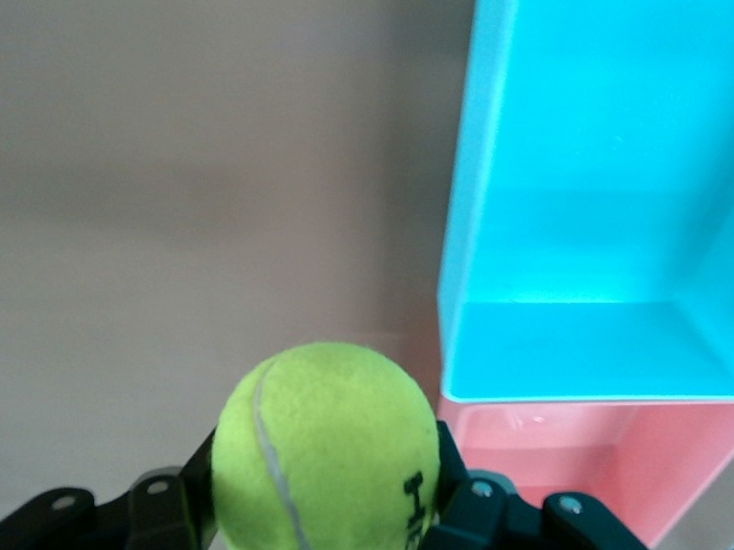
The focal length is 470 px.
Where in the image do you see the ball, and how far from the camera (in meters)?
[327, 451], 0.111 meters

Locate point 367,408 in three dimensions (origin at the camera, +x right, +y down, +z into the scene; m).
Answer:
(0.000, 0.034, 0.119)

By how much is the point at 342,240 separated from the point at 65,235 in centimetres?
21.7

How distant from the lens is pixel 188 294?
1.323 ft

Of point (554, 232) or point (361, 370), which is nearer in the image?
point (361, 370)

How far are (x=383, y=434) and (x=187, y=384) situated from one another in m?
0.406

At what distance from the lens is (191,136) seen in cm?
32.1

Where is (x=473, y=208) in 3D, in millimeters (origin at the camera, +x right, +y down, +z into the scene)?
(63, -40, 276)

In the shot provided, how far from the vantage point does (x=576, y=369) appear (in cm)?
36.1

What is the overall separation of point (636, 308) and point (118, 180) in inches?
17.36

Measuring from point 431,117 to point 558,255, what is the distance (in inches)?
6.44

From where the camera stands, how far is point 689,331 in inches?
15.52

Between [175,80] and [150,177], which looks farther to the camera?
[150,177]

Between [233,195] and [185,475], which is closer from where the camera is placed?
[185,475]

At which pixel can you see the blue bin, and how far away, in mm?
[582,197], 358 mm

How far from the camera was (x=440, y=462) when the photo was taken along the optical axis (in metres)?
0.126

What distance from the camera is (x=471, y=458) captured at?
562mm

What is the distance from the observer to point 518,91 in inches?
12.17

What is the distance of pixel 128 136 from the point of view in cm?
32.0
